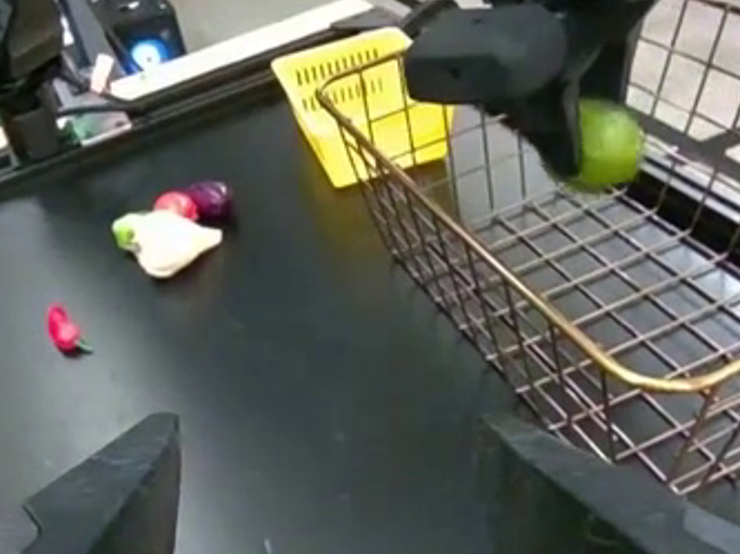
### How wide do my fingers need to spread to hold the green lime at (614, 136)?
It measures about 1.3 in.

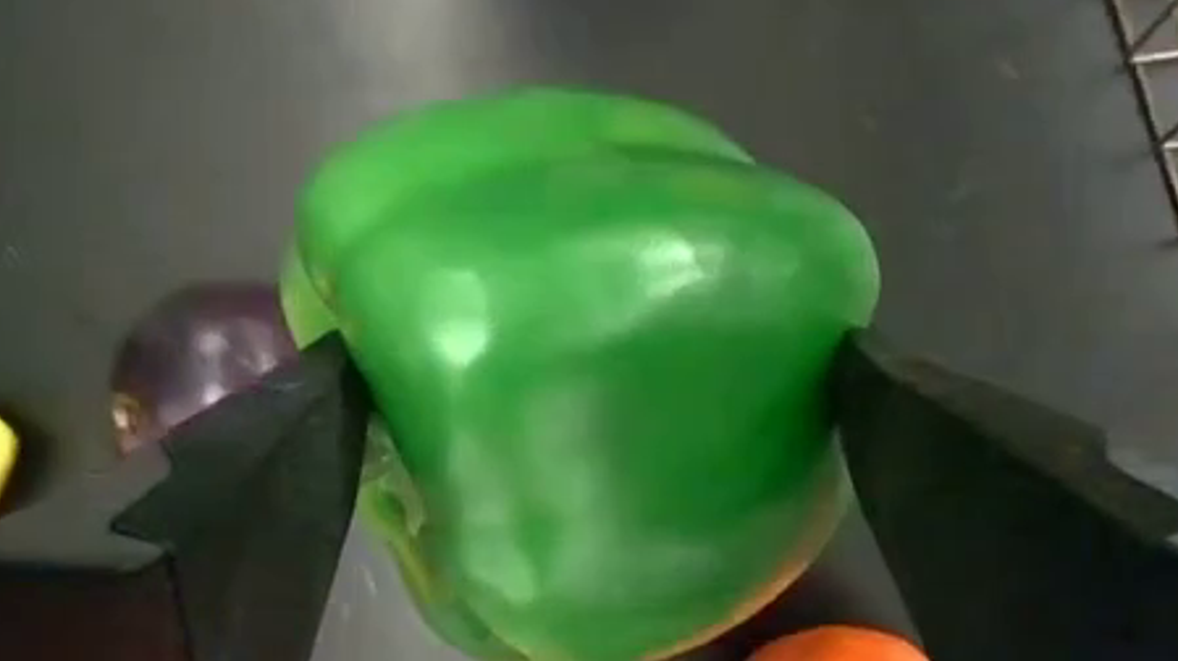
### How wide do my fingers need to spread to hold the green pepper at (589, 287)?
It measures about 2.6 in.

